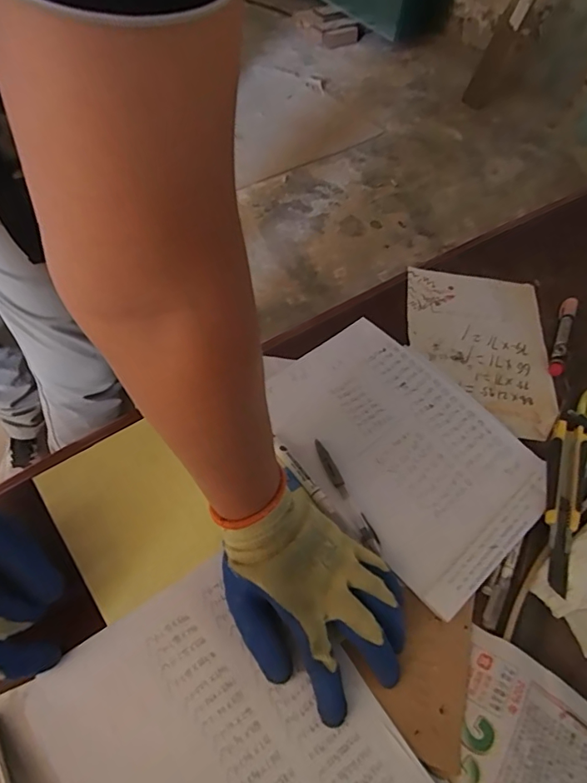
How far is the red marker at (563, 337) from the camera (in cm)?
63.6
